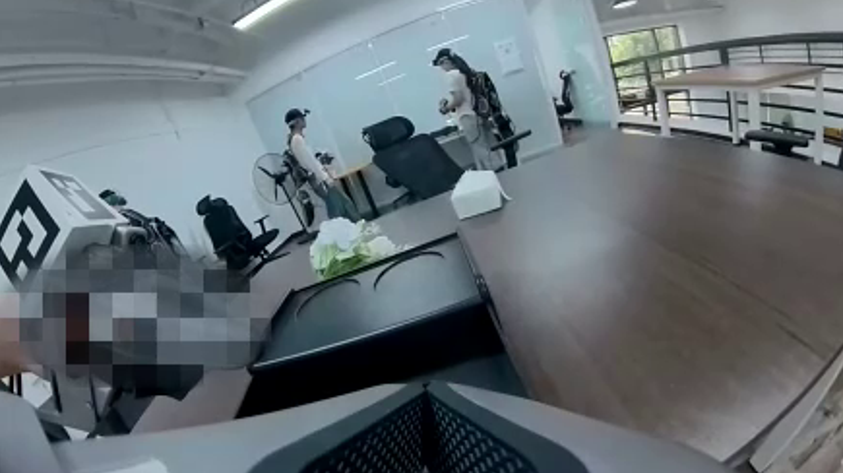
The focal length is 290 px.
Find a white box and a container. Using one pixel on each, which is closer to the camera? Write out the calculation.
White box: pixel (477, 194), depth ≈ 57.3 cm
Container: pixel (374, 311), depth ≈ 27.0 cm
Depths: 27.0 < 57.3
Answer: container
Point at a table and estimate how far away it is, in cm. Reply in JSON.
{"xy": [681, 278], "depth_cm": 23.9}
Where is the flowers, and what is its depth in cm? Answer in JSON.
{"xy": [349, 251], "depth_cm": 45.5}
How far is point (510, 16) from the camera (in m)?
3.288
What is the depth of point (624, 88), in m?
3.526
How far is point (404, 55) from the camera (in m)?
3.489
